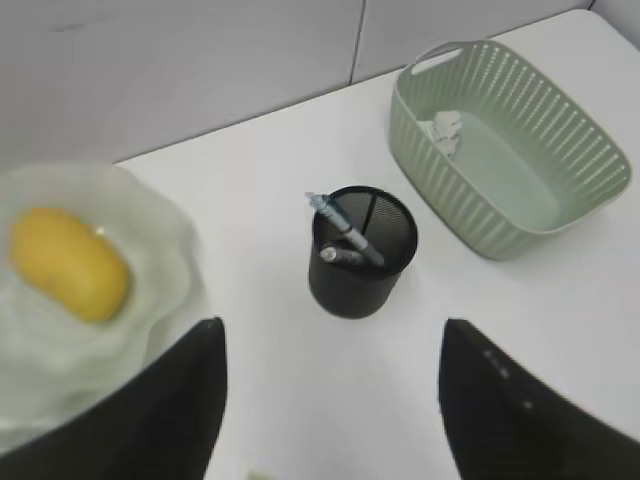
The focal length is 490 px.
Is point (407, 284) less than 11 in from the camera? no
Estimate the camera's range to point (200, 212). That's 18.9 in.
How long would a straight line from point (438, 39) to point (66, 364) be? Just about 20.5 in.
Depth comparison between point (438, 39) and point (66, 364): which is farther? It would be point (438, 39).
Would point (401, 279) be more than 25 in from the camera in this shot? no
